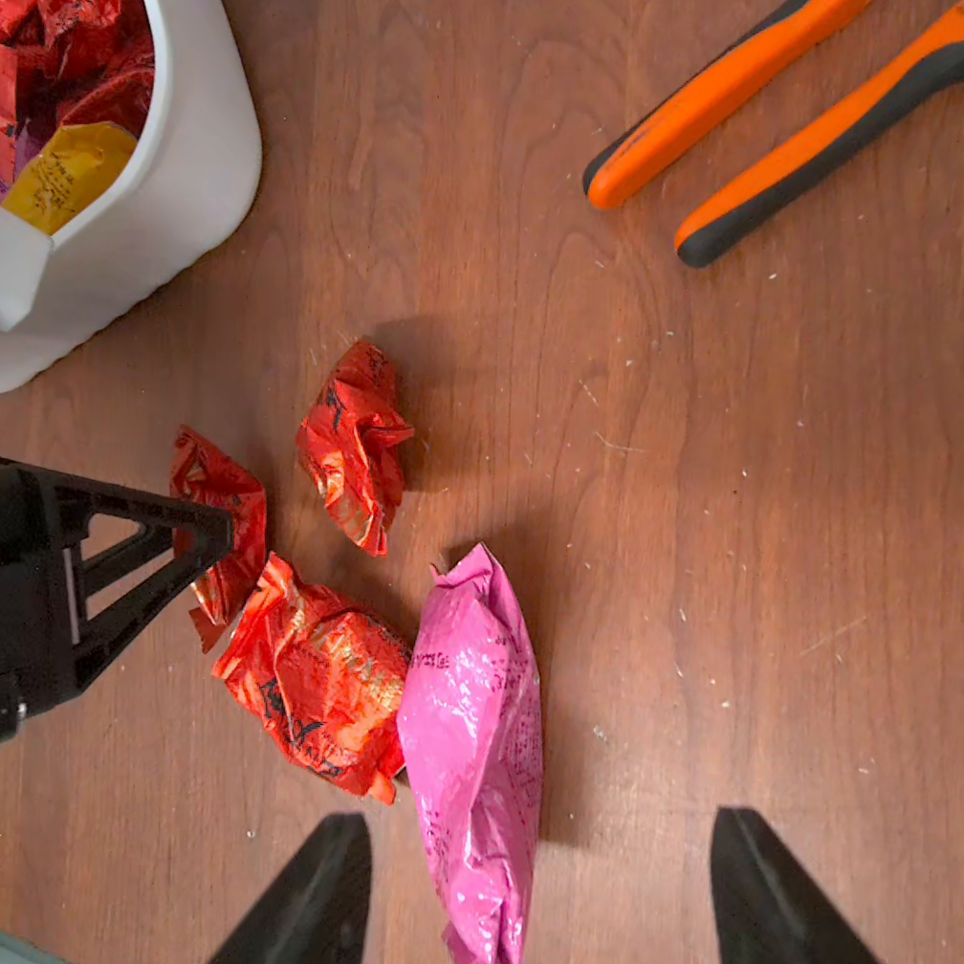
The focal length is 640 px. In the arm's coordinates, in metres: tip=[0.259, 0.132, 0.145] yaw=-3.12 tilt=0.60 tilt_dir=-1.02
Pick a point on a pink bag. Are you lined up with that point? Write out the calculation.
Pink bag: pixel (470, 721)
Where the gripper would land if lowered straight down: (678, 666)
Error right in the picture ≈ -0.060 m
Error up in the picture ≈ -0.014 m
Picture right, in the arm's axes = (cos(yaw), sin(yaw)) = (cos(-3.12), sin(-3.12)) = (-1.000, -0.022)
Picture up, in the arm's axes = (-sin(yaw), cos(yaw)) = (0.022, -1.000)
Move = error right · picture right + error up · picture up = -0.060 · (-1.000, -0.022) + (-0.014) · (0.022, -1.000) = (0.060, 0.015) m
Target = tip + move = (0.259, 0.132) + (0.060, 0.015) = (0.319, 0.147) m
Length of the move = √(0.060² + 0.015²) = 0.062 m
Lined up (within 0.02 m)? 0.062 ≥ 0.02, so no
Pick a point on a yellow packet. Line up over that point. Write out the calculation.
Yellow packet: pixel (80, 164)
Where the gripper would land if lowered straight down: (678, 666)
Error right in the picture ≈ -0.221 m
Error up in the picture ≈ 0.173 m
Picture right, in the arm's axes = (cos(yaw), sin(yaw)) = (cos(-3.12), sin(-3.12)) = (-1.000, -0.022)
Picture up, in the arm's axes = (-sin(yaw), cos(yaw)) = (0.022, -1.000)
Move = error right · picture right + error up · picture up = -0.221 · (-1.000, -0.022) + 0.173 · (0.022, -1.000) = (0.225, -0.168) m
Target = tip + move = (0.259, 0.132) + (0.225, -0.168) = (0.484, -0.036) m
Length of the move = √(0.225² + (-0.168)²) = 0.281 m
Lined up to begin with (within 0.02 m)? 0.281 ≥ 0.02, so no
